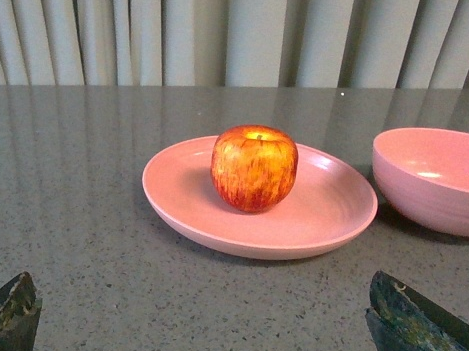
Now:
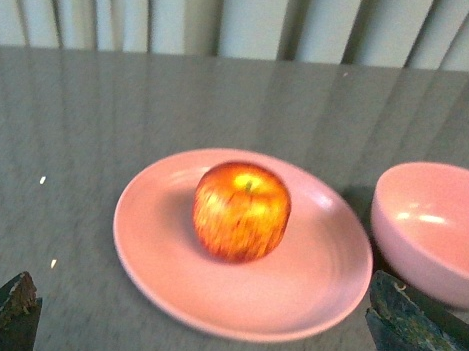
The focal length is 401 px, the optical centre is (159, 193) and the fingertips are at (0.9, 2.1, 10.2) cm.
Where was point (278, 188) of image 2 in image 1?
[285, 139]
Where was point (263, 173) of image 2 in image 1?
[271, 130]
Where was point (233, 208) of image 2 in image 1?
[246, 151]
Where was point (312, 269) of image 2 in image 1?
[324, 217]
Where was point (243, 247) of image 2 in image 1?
[258, 187]
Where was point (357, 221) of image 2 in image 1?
[361, 177]
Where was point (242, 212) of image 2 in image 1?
[254, 153]
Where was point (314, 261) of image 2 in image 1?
[325, 211]
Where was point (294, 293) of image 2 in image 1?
[309, 231]
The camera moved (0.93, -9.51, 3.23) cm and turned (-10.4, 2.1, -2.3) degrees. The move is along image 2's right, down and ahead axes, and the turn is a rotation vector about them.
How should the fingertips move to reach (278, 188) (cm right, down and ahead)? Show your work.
Match in image 1: (285, 139)
Lens distortion: small
With the camera's turn undone = (285, 139) rotated by (10.4, -2.1, 2.3) degrees = (277, 68)
Shift in y = 68 - 188 = -120 px
Pixels from centre = 68 - 193 = -125 px
Depth = (focal length * move down - pixels from centre * move ahead) / shift = (401 * (-9.51) - (-125) * 3.23) / (-120) = (-3813.51 - (-403.75)) / (-120) = -3409.76 / (-120) = 28.4 cm
Right of the camera = (x - centre x) * depth / focal length = (278 - 159) * 28.4 / 401 = 8.4 cm
Down from the camera = (y - centre y) * depth / focal length = (188 - 193) * 28.4 / 401 = -0.4 cm
From the fingertips = (right, down, depth) - fingertips = (8.4, -0.4, 28.4) - (0.9, 2.1, 10.2) = (7.5, -2.5, 18.2) cm
Between the fingers? no
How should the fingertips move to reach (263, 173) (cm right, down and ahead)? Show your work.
Match in image 1: (271, 130)
Lens distortion: small
With the camera's turn undone = (271, 130) rotated by (10.4, -2.1, 2.3) degrees = (264, 58)
Shift in y = 58 - 173 = -115 px
Pixels from centre = 58 - 193 = -135 px
Depth = (focal length * move down - pixels from centre * move ahead) / shift = (401 * (-9.51) - (-135) * 3.23) / (-115) = (-3813.51 - (-436.05)) / (-115) = -3377.46 / (-115) = 29.4 cm
Right of the camera = (x - centre x) * depth / focal length = (263 - 159) * 29.4 / 401 = 7.6 cm
Down from the camera = (y - centre y) * depth / focal length = (173 - 193) * 29.4 / 401 = -1.5 cm
From the fingertips = (right, down, depth) - fingertips = (7.6, -1.5, 29.4) - (0.9, 2.1, 10.2) = (6.7, -3.6, 19.2) cm
Between the fingers? no
